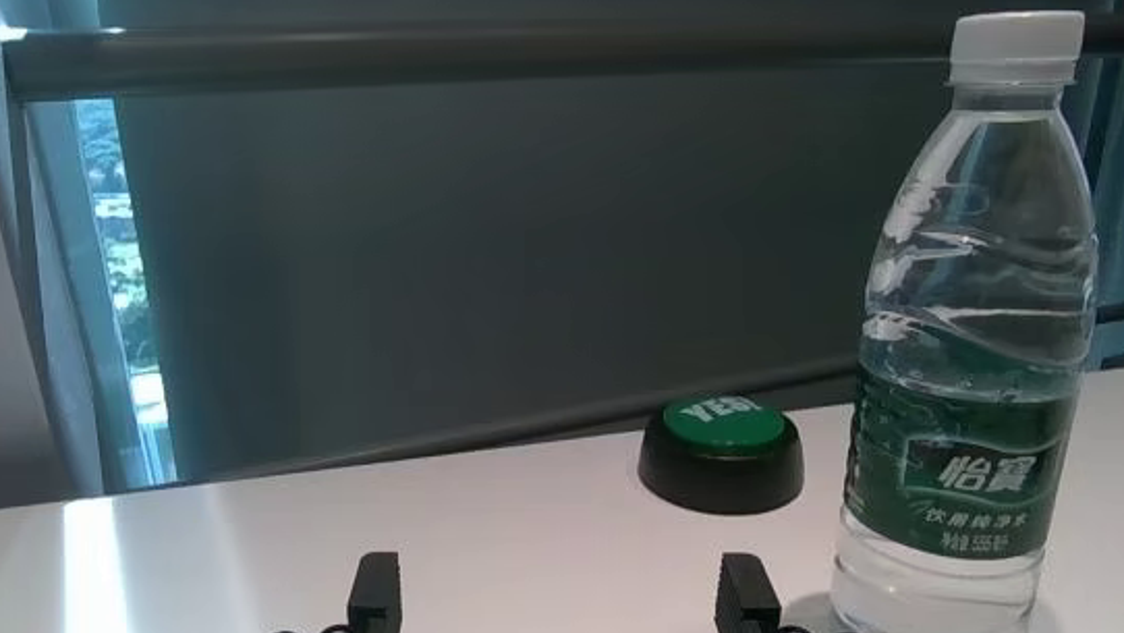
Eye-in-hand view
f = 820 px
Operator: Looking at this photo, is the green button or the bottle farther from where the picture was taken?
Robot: The green button is farther.
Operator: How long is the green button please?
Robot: Roughly 61 millimetres.
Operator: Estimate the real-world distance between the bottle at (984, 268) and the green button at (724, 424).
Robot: Best guess: 199 millimetres.
